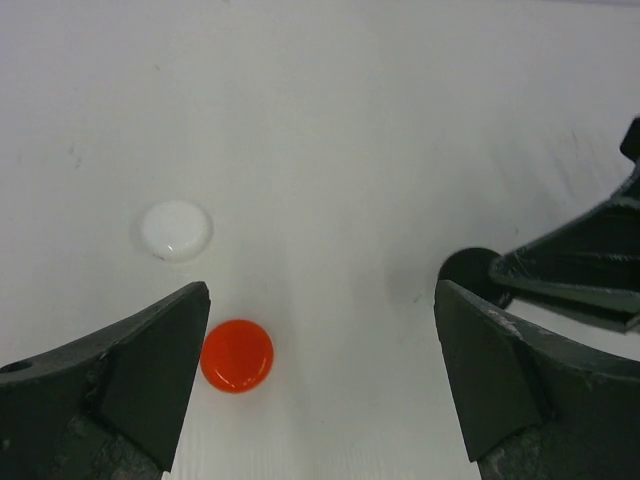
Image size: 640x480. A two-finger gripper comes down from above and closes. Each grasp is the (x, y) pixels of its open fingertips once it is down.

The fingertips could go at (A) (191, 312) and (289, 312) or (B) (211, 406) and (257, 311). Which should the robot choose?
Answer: B

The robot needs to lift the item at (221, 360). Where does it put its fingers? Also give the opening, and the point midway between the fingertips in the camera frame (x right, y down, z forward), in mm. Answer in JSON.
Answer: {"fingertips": [[188, 371], [287, 345]], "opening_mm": 69, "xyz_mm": [-60, 83, 271]}

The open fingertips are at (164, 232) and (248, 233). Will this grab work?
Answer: No

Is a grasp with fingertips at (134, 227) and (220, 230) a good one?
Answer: Yes

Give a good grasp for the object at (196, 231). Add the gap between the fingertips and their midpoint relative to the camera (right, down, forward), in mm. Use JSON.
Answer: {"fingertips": [[131, 251], [220, 218]], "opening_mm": 70, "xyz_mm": [-114, -4, 300]}

